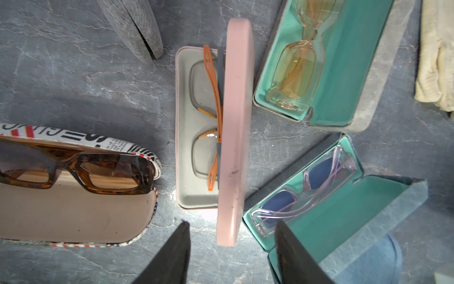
gap fingertips the newsprint-patterned case located at column 73, row 215	15.7 cm.
the pink case located at column 235, row 123 alignment move from the gripper axis	0.5 cm right, 4.7 cm up.
fingertips to the pink case located at column 235, row 123 along approach axis	4.2 cm.
